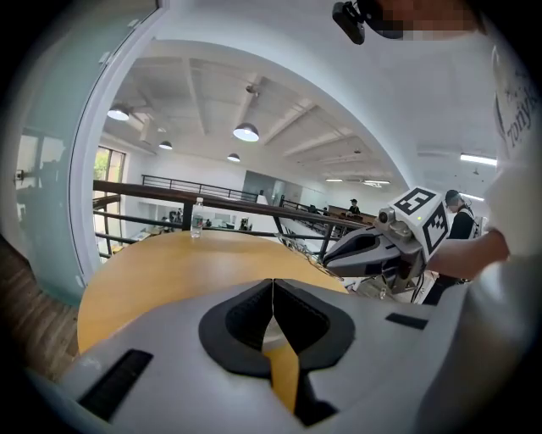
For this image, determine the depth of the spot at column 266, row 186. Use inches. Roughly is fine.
336 in

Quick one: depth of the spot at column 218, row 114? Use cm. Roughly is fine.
450 cm

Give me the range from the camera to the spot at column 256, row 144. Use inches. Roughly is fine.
293 in

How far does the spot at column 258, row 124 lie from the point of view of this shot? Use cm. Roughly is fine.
526 cm

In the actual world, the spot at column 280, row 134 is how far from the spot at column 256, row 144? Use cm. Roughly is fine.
222 cm

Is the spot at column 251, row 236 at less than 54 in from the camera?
Yes

